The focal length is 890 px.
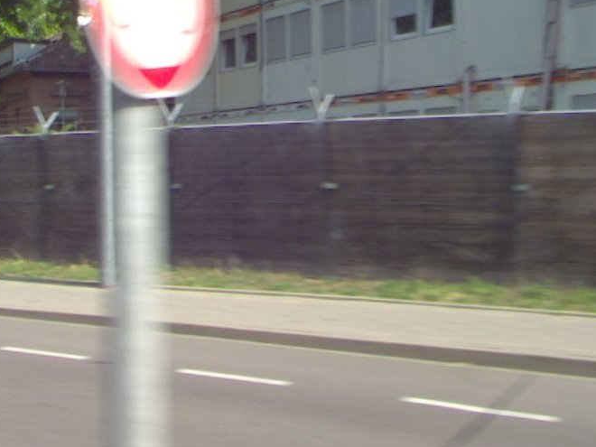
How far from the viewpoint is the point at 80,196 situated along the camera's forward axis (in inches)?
548

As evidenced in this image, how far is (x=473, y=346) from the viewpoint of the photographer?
812 centimetres

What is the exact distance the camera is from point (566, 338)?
8421 mm

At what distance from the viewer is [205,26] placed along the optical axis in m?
2.89

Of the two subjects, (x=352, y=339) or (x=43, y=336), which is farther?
(x=43, y=336)

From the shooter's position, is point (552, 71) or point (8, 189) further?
point (552, 71)

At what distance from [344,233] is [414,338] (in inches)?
139

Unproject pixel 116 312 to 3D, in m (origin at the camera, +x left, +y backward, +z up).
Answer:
(2.04, -9.85, -0.97)

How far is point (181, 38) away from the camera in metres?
2.79

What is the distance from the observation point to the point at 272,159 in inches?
487

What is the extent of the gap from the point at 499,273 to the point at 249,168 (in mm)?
3660

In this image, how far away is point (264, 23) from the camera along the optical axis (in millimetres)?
24917

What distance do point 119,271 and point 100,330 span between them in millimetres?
3587

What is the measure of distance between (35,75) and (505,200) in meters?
38.9

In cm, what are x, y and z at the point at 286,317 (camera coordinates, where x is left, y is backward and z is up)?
(14, -949, -96)

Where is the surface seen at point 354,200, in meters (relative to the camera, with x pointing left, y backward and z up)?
(-0.72, -11.84, 0.29)

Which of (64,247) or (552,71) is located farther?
(552,71)

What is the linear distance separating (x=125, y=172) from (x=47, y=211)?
67.1 inches

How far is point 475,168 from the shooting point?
11.1m

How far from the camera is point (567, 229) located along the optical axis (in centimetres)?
1070

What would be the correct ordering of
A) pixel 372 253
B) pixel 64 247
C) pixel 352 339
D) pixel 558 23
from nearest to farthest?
pixel 352 339
pixel 372 253
pixel 64 247
pixel 558 23

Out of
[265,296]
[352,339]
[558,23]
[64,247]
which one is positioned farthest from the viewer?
[558,23]

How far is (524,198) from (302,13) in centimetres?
1392
